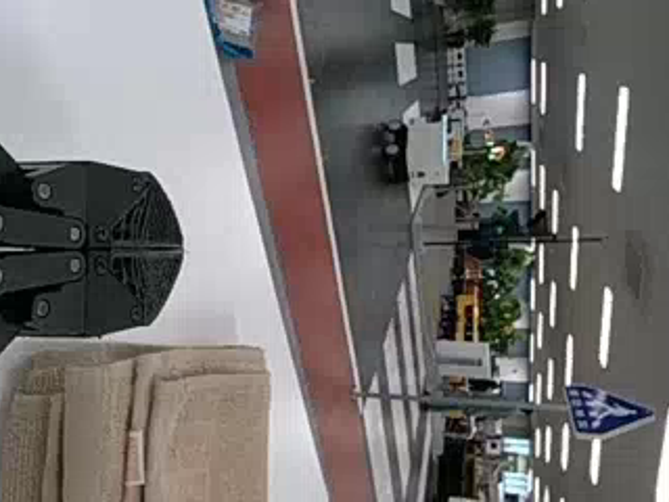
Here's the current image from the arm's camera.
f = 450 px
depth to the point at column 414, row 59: 7.7 meters.
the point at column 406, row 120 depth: 6.7 meters.
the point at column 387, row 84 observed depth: 5.6 meters.
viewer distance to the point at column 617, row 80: 5.7 meters.
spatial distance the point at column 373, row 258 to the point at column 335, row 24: 2.1 meters.
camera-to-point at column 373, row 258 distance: 4.5 meters.
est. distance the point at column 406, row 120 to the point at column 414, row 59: 1.7 meters.
